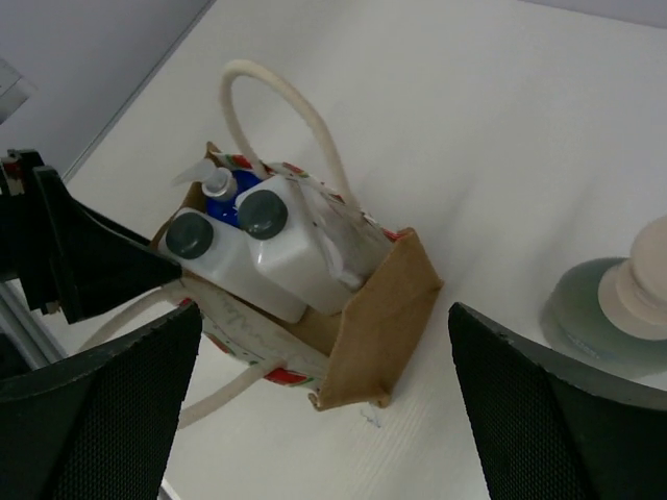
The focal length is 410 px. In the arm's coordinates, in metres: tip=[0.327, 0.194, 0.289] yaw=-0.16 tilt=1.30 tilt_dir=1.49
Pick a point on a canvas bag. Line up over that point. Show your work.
Canvas bag: at (348, 356)
Spot straight below the gripper: (410, 384)
Gap right in the picture ≈ -0.027 m
Gap up in the picture ≈ 0.007 m
Picture right, in the arm's axes = (cos(yaw), sin(yaw)) = (cos(-0.16), sin(-0.16)) = (0.987, -0.159)
Picture up, in the arm's axes = (-sin(yaw), cos(yaw)) = (0.159, 0.987)
Move = gap right × picture right + gap up × picture up = -0.027 × (0.987, -0.159) + 0.007 × (0.159, 0.987) = (-0.026, 0.011) m
New position = tip + move = (0.327, 0.194) + (-0.026, 0.011) = (0.301, 0.205) m
Distance to move = √((-0.026)² + 0.011²) = 0.028 m
Lined up already (within 0.02 m)? 0.028 ≥ 0.02, so no
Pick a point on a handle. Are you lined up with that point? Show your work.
Handle: at (237, 68)
Spot straight below the gripper: (410, 384)
Gap right in the picture ≈ -0.062 m
Gap up in the picture ≈ 0.159 m
Picture right, in the arm's axes = (cos(yaw), sin(yaw)) = (cos(-0.16), sin(-0.16)) = (0.987, -0.159)
Picture up, in the arm's axes = (-sin(yaw), cos(yaw)) = (0.159, 0.987)
Move = gap right × picture right + gap up × picture up = -0.062 × (0.987, -0.159) + 0.159 × (0.159, 0.987) = (-0.036, 0.167) m
New position = tip + move = (0.327, 0.194) + (-0.036, 0.167) = (0.291, 0.361) m
Distance to move = √((-0.036)² + 0.167²) = 0.171 m
Lined up (within 0.02 m)? 0.171 ≥ 0.02, so no
